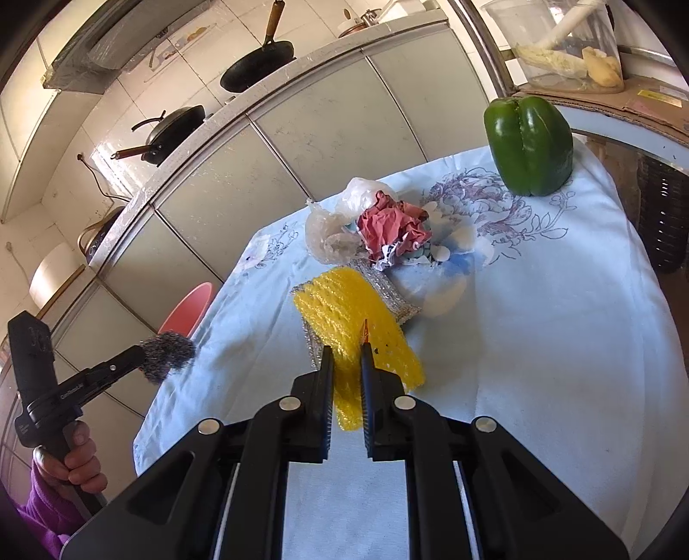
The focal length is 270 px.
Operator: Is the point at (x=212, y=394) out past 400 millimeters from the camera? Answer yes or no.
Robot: No.
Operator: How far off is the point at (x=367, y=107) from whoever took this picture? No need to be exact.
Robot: The depth is 658 millimeters.
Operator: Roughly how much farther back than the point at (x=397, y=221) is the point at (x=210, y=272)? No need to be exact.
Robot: Just about 604 millimeters.
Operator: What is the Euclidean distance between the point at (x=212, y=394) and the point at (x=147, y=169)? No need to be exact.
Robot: ~1348 millimeters
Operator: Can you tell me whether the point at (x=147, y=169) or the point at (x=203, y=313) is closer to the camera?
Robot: The point at (x=203, y=313) is closer.
